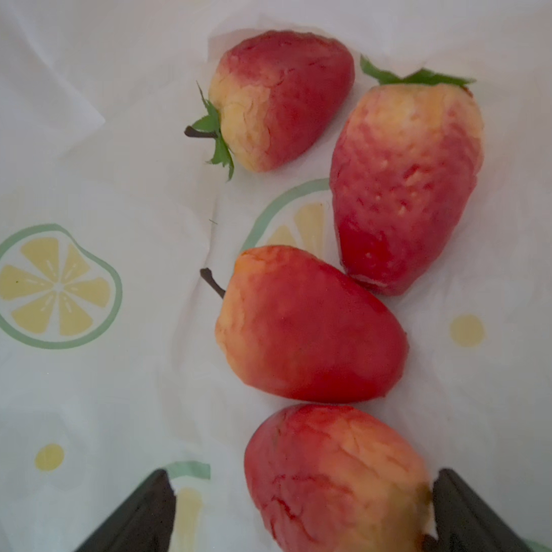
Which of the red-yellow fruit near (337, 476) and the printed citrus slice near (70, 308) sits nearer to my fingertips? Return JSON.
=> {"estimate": "red-yellow fruit"}
